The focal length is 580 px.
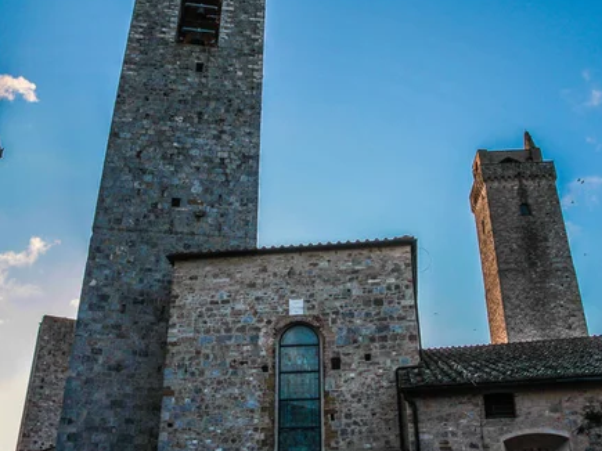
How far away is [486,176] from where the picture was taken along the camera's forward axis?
27897mm

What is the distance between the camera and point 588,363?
975cm

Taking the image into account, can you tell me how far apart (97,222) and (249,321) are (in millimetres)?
4959

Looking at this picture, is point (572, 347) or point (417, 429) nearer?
point (417, 429)

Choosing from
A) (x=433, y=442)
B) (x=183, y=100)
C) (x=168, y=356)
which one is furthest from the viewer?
(x=183, y=100)

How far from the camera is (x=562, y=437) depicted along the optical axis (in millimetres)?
8881

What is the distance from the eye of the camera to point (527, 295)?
24125mm

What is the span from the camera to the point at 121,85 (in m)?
15.9

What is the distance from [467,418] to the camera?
9112 millimetres

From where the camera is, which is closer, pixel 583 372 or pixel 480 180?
pixel 583 372

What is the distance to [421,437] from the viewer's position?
9069mm

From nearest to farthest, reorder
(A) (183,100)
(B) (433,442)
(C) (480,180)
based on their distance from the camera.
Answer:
1. (B) (433,442)
2. (A) (183,100)
3. (C) (480,180)

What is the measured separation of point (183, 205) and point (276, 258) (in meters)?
3.61

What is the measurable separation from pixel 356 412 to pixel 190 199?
6.84 m

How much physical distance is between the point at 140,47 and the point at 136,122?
2.58 m

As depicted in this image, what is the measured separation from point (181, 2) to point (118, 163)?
609 cm

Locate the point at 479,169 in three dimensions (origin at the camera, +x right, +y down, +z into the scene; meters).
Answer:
(8.91, -2.80, 28.63)

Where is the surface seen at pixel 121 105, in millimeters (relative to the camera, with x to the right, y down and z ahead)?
(-4764, -3179, 15551)

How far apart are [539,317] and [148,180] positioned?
669 inches

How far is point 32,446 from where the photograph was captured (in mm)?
16985

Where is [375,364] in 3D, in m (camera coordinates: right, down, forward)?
(1.36, 2.52, 10.55)

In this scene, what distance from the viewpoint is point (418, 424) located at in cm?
918

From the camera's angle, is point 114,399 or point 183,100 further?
point 183,100
